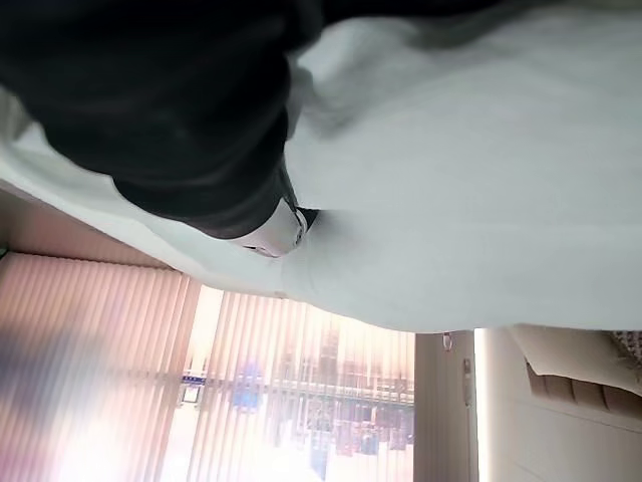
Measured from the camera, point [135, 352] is 2.0 m away.
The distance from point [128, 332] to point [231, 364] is 0.7 m.
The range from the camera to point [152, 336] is 2.1 m.
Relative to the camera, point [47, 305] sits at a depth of 2.0 m.
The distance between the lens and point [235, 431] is 2.0 m.
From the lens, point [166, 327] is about 2.1 m away.
